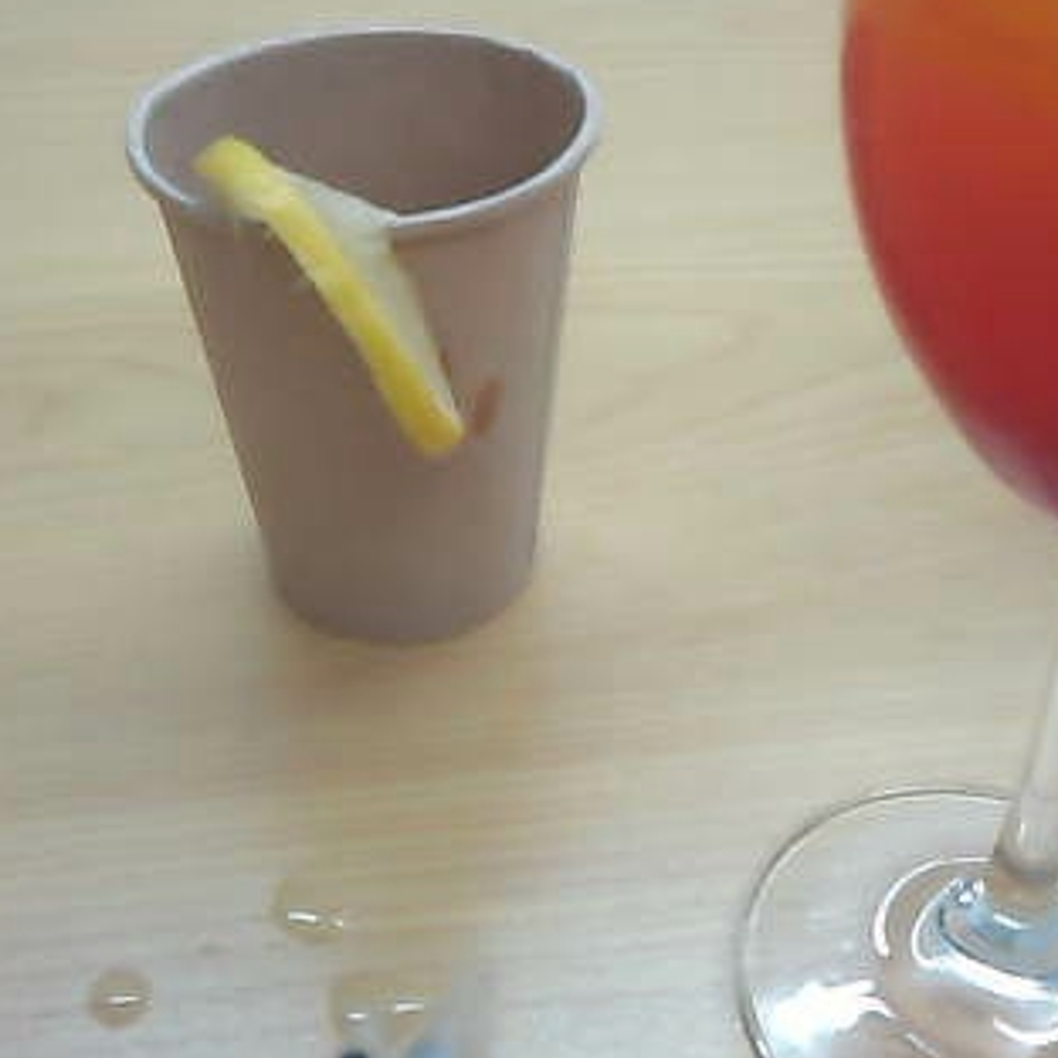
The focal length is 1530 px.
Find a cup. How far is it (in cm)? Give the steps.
Location: (456, 127)
Endpoints: (292, 607), (377, 30)
Apparent size = √((377 - 292)² + (607 - 30)²) = 583 px
Actual size ≈ 10.7 cm
Depth = focal length · actual size / apparent size = 1530 · 10.7 / 583 = 28.1 cm
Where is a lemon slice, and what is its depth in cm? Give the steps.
Location: (337, 235)
Endpoints: (257, 149), (450, 390)
Apparent size = √((450 - 257)² + (390 - 149)²) = 309 px
Actual size ≈ 4.3 cm
Depth = focal length · actual size / apparent size = 1530 · 4.3 / 309 = 21.3 cm
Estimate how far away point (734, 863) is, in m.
0.248
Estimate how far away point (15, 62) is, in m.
0.499
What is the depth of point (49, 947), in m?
0.237
